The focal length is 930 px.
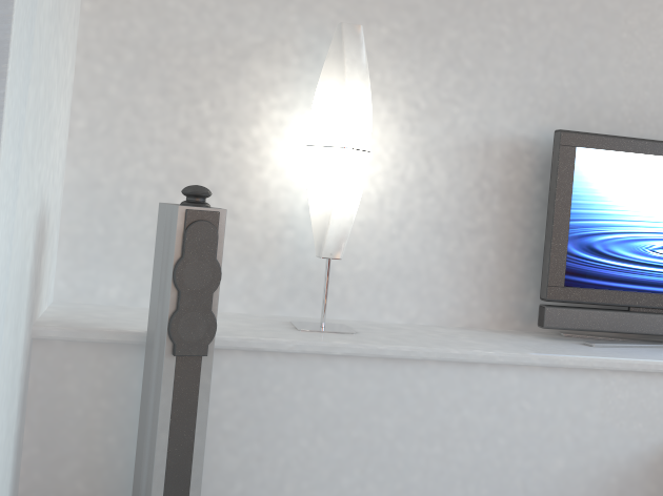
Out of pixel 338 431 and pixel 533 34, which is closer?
pixel 338 431

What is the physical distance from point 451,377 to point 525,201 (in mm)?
1050

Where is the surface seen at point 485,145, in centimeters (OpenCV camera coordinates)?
(70, -47, 421)

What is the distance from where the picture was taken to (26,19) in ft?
7.99

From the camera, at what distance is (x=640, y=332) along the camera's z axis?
4146 mm

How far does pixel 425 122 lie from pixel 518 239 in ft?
2.26

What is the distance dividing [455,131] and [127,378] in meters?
1.80

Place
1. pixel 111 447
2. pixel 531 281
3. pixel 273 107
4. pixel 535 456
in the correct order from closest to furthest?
1. pixel 111 447
2. pixel 535 456
3. pixel 273 107
4. pixel 531 281

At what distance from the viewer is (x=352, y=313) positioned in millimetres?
4145

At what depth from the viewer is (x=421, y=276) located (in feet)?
13.8

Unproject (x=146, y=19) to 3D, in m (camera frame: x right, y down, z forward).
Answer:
(-0.78, -0.96, 3.89)

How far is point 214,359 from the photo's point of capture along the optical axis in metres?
3.44

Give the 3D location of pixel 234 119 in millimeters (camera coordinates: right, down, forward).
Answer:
(-418, -554, 3991)

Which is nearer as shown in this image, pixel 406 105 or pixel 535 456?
pixel 535 456

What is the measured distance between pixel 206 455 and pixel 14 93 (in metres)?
1.63

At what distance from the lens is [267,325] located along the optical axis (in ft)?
12.4

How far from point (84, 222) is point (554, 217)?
1996 millimetres

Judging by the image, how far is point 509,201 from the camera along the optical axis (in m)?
4.25

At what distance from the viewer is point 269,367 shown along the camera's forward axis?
349cm

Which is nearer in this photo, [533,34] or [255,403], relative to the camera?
[255,403]

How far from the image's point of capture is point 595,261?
13.4 ft

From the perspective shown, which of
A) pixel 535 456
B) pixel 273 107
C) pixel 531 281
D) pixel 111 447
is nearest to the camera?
pixel 111 447

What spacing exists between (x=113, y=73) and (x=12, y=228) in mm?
1493
